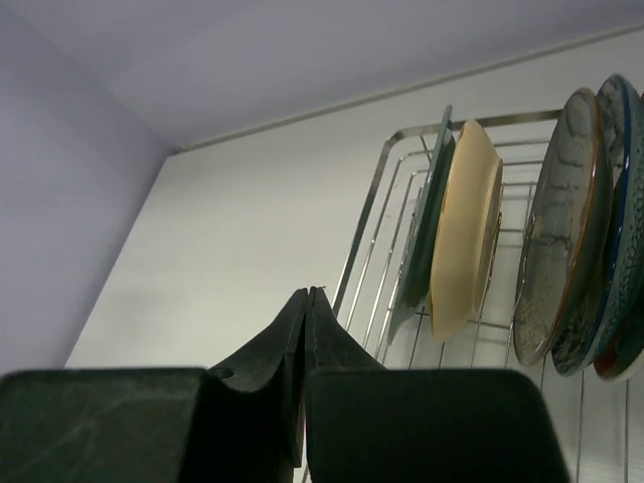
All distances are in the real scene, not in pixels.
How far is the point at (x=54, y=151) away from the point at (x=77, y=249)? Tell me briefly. Approximately 200 millimeters.
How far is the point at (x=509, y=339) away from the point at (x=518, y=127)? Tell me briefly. Approximately 281 millimeters.
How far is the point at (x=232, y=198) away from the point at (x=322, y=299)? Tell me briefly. Approximately 648 millimeters.
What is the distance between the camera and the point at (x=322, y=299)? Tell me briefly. Estimated at 130 millimeters.
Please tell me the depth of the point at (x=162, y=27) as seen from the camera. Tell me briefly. Approximately 708 millimeters.
